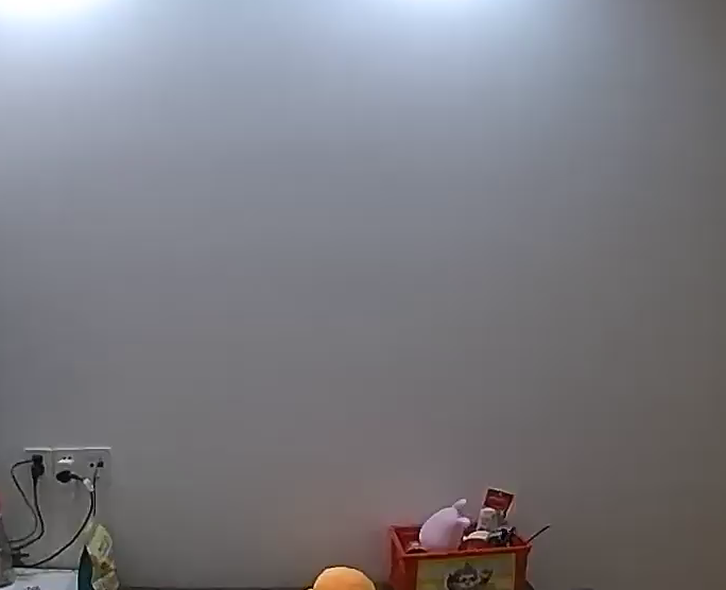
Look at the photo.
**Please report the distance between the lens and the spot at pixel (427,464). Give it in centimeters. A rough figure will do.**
166

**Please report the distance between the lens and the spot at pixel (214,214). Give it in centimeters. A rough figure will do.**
163

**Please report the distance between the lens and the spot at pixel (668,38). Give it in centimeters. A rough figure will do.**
183

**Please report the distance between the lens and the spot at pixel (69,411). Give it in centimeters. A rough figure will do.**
155

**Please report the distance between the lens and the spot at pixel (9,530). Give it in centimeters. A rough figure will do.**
150

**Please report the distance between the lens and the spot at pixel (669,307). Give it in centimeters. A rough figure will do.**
178

